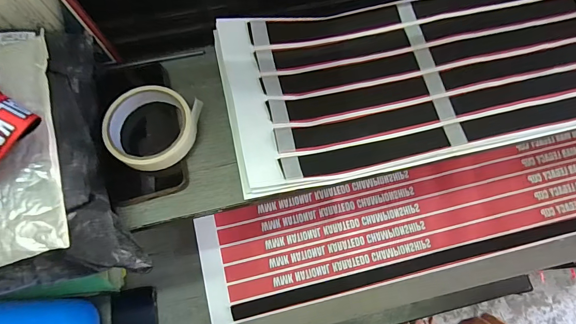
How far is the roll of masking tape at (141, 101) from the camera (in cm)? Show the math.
Edge pixels: (101, 128), (198, 128)
Physical size ≈ 10.4 cm
Size in the image = 198 - 101 = 97 px
Focal length ≈ 340 px
Depth = focal length * physical size / size in the image = 340 * 10.4 / 97 = 36.5 cm
